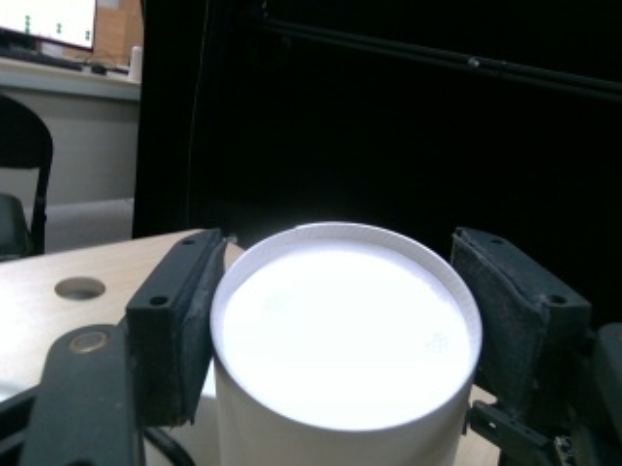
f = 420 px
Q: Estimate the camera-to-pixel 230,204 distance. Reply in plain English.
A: The range from the camera to pixel 230,204 is 149.8 cm.
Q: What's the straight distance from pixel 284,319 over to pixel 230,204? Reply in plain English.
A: Taking depth into account, pixel 284,319 and pixel 230,204 are 144.7 cm apart.
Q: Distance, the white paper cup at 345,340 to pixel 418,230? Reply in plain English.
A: The white paper cup at 345,340 and pixel 418,230 are 108.8 cm apart.
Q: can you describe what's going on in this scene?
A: a dark two-fingered gripper is positioned around a white, round-topped cylindrical object near a light wood table. behind it is a big black backdrop, and off to the left there's a black chair and a desk with a lit screen.
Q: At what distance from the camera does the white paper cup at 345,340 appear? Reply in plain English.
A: The estimated depth of the white paper cup at 345,340 from the camera is 8.1 cm.
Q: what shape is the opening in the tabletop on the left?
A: round, like a circle
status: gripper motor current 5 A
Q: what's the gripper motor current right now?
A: the gripper motor current is 5 A.
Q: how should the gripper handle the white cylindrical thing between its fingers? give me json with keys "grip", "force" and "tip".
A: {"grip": "hold it from both sides", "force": "gentle", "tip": "keep it upright and avoid squashing the rim"}
